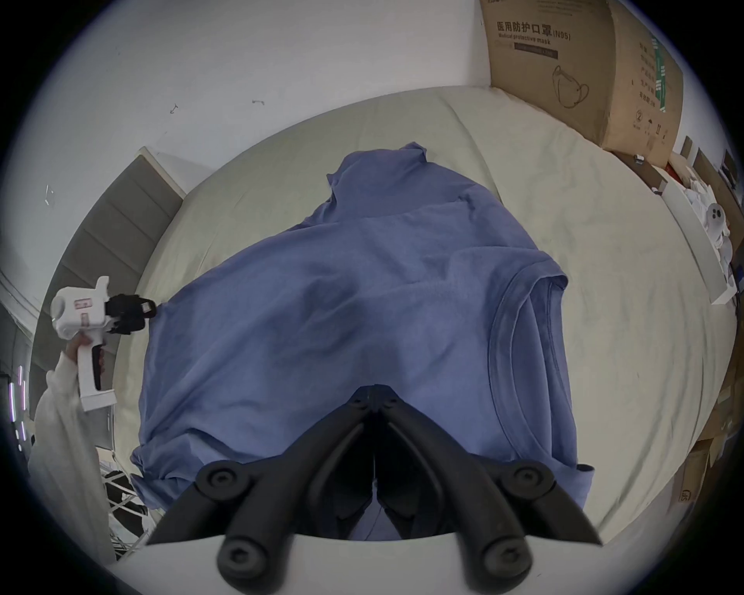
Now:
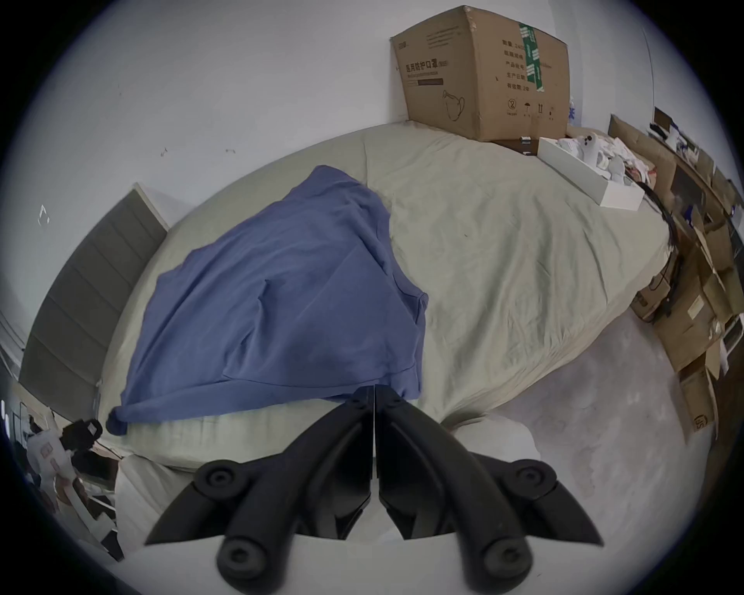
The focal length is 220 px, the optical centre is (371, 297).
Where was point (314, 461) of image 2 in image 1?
on the gripper
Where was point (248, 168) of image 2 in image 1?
[282, 125]
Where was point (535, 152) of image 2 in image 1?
[660, 191]
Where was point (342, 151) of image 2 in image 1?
[420, 114]
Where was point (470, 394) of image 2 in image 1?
out of view
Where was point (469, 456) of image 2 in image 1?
on the gripper
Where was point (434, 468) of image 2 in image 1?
on the gripper
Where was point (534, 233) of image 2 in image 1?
out of view
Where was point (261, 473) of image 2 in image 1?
on the gripper
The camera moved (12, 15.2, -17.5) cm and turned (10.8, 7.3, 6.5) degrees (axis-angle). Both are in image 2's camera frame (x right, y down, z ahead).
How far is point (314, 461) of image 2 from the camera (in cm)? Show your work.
Same point in image 1: it moves with the camera, so can't triangulate
Depth by eye ≈ 5.3 cm
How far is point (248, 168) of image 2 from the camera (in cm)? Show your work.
Same point in image 1: (282, 125)
Lens distortion: too large to triangulate
Depth by eye ≈ 88.5 cm
